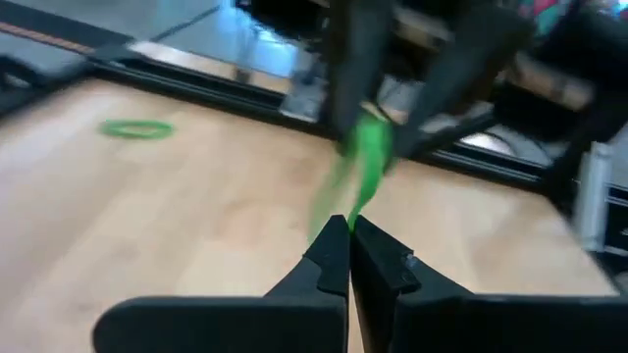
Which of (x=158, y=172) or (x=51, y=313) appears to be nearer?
(x=51, y=313)

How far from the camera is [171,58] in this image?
0.526 meters

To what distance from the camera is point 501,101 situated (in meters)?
0.162

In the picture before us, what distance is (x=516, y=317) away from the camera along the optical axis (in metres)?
0.035

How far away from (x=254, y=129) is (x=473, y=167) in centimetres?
33.5

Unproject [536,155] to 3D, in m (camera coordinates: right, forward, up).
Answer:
(0.386, 0.555, 0.042)

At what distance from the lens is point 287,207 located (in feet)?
1.133

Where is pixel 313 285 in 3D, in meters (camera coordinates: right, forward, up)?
(-0.001, 0.061, -0.020)

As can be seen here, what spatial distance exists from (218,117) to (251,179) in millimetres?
138

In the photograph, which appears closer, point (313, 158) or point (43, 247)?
point (43, 247)

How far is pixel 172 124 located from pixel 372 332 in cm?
40.5

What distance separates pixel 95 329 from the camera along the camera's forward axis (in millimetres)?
36

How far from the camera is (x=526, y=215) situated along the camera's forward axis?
448mm

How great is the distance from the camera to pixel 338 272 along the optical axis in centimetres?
6.7

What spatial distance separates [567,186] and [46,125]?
695 mm

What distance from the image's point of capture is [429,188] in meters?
0.438

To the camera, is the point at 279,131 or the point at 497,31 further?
the point at 279,131
